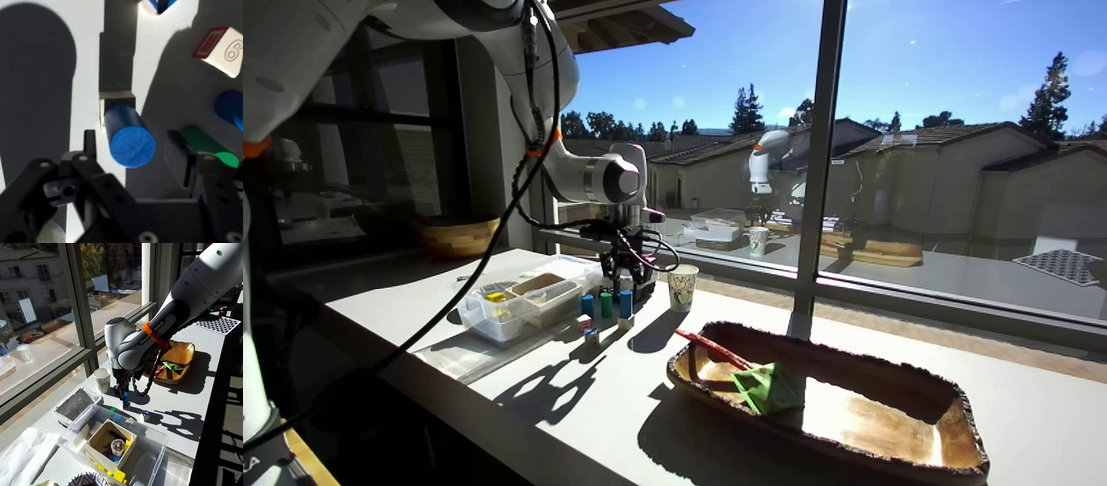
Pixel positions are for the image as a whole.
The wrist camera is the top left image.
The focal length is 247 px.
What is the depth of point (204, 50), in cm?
20.9
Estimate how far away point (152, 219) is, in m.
0.082
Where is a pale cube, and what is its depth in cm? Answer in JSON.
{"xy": [117, 95], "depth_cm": 21.5}
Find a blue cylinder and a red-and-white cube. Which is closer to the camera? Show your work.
Blue cylinder: pixel (132, 145), depth ≈ 16.7 cm
Red-and-white cube: pixel (225, 50), depth ≈ 19.5 cm
Compare the depths: 16.7 < 19.5
Answer: blue cylinder
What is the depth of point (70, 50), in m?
0.223
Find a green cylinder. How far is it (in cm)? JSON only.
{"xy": [205, 143], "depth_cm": 21.1}
